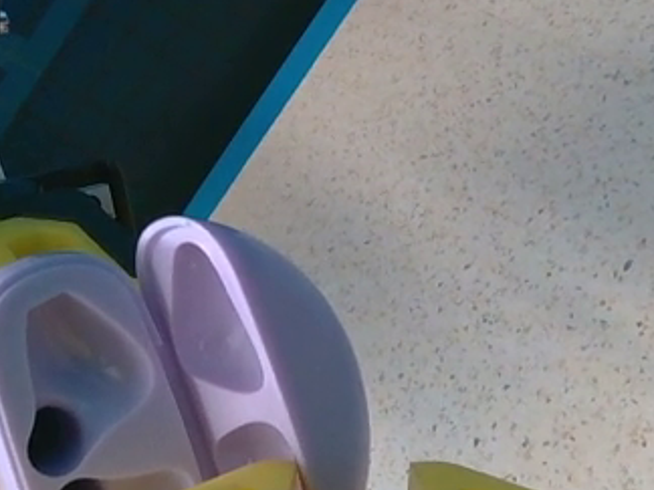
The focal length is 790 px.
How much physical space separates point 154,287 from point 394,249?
381 millimetres

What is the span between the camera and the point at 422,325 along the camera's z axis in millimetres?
427

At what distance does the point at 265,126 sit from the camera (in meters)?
0.712

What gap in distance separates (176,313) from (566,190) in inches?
12.92

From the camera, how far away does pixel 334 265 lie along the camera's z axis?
515 mm

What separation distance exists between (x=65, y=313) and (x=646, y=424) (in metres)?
0.272

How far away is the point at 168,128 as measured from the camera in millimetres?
728

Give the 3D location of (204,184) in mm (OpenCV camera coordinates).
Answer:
(-117, -59, 761)

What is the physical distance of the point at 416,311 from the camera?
1.430 feet

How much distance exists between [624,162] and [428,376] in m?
0.143

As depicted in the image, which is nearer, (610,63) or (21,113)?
(610,63)

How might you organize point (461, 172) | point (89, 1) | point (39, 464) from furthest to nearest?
point (89, 1) > point (461, 172) > point (39, 464)

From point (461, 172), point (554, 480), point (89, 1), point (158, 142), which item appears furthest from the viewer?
point (158, 142)

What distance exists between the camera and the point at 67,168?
185 millimetres

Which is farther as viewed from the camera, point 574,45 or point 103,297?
point 574,45

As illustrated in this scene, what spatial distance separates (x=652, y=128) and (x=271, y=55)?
0.443m

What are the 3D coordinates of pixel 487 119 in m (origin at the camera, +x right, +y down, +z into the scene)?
(0.095, -0.074, 0.464)

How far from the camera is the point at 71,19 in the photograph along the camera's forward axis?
660 mm

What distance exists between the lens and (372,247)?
494 millimetres

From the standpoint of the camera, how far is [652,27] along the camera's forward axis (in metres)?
0.398

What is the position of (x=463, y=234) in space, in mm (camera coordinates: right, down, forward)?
(75, -6, 436)

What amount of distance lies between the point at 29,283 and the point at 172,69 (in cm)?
65.0

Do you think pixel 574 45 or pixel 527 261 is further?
pixel 574 45
